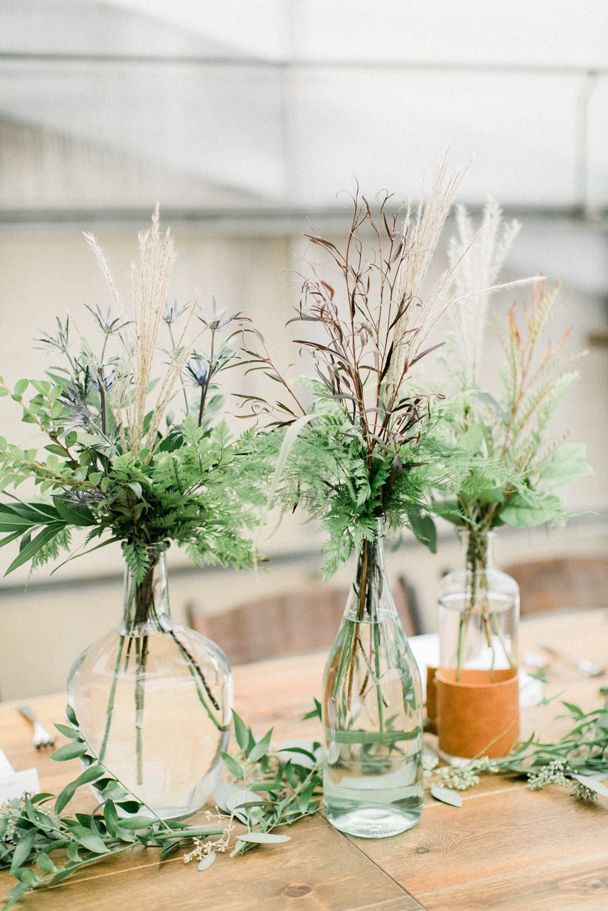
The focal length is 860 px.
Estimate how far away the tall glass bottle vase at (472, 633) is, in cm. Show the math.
Endpoints: (481, 535), (479, 757)
Physical span ≈ 27.2 cm
Span in the image = √((481 - 479)² + (757 - 535)²) = 222 px
Distance = focal length × physical span / span in the image = 860 × 27.2 / 222 = 105.4 cm
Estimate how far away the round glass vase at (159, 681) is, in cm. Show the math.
Endpoints: (157, 545), (180, 818)
Physical span ≈ 28.5 cm
Span in the image = √((180 - 157)² + (818 - 545)²) = 274 px
Distance = focal length × physical span / span in the image = 860 × 28.5 / 274 = 89.5 cm
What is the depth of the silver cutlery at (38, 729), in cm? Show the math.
Endpoints: (27, 705), (46, 748)
Physical span ≈ 6.4 cm
Span in the image = √((46 - 27)² + (748 - 705)²) = 47 px
Distance = focal length × physical span / span in the image = 860 × 6.4 / 47 = 117.1 cm
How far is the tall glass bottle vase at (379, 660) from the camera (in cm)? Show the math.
Endpoints: (379, 520), (379, 837)
Physical span ≈ 32.6 cm
Span in the image = 837 - 520 = 317 px
Distance = focal length × physical span / span in the image = 860 × 32.6 / 317 = 88.4 cm
